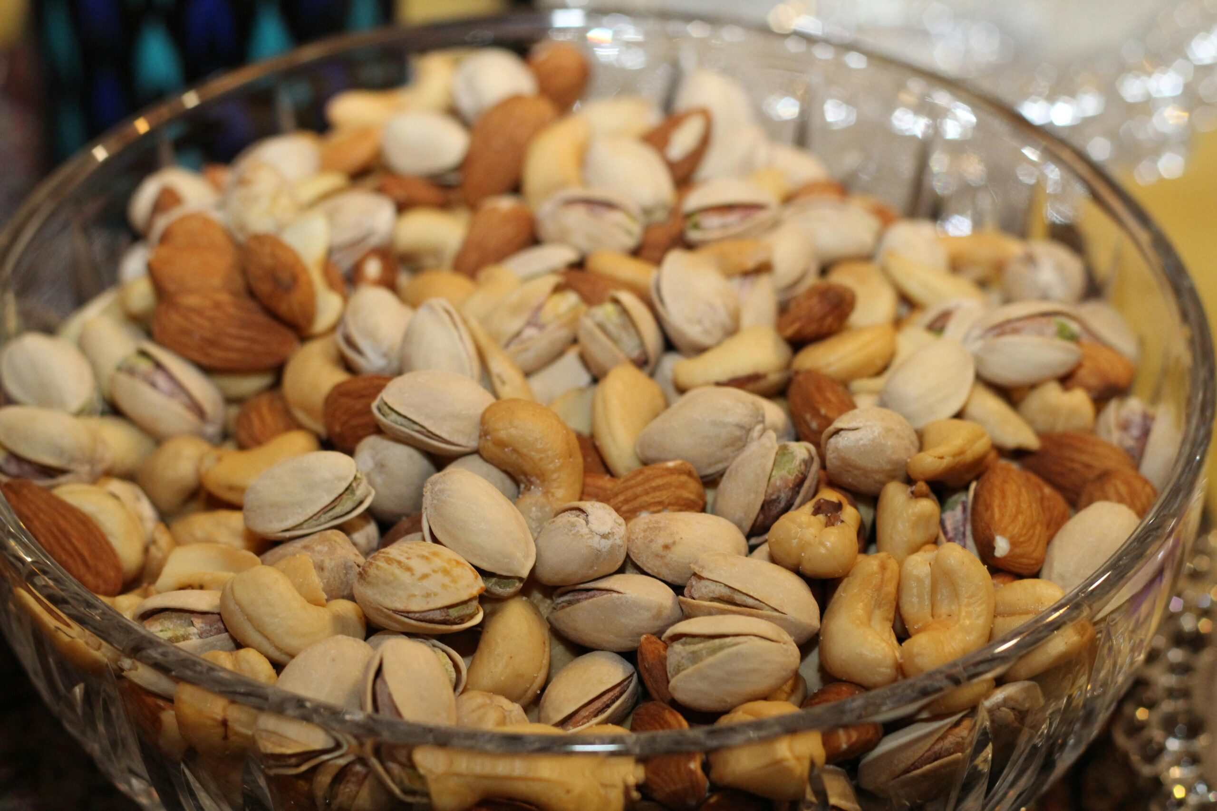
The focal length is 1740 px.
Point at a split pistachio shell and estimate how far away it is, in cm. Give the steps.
Location: (727, 660)
Endpoints: (667, 666), (798, 654)
Apparent size = sqrt((798 - 667)**2 + (666 - 654)**2) = 132 px
True size ~ 1.8 cm
Depth = focal length * true size / apparent size = 1740 * 1.8 / 132 = 23.7 cm
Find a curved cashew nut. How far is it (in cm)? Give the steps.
Location: (283, 614)
Endpoints: (220, 602), (363, 633)
Apparent size = sqrt((363 - 220)**2 + (633 - 602)**2) = 146 px
True size ~ 2.1 cm
Depth = focal length * true size / apparent size = 1740 * 2.1 / 146 = 25.0 cm
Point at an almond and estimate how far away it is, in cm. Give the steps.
Location: (222, 332)
Endpoints: (153, 315), (294, 349)
Apparent size = sqrt((294 - 153)**2 + (349 - 315)**2) = 145 px
True size ~ 2.5 cm
Depth = focal length * true size / apparent size = 1740 * 2.5 / 145 = 30.0 cm
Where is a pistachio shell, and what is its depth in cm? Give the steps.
Location: (305, 495)
Endpoints: (244, 513), (363, 479)
Apparent size = sqrt((363 - 244)**2 + (513 - 479)**2) = 124 px
True size ~ 1.9 cm
Depth = focal length * true size / apparent size = 1740 * 1.9 / 124 = 26.7 cm
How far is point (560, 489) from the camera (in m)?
0.27
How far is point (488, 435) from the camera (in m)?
0.27
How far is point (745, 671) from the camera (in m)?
0.24
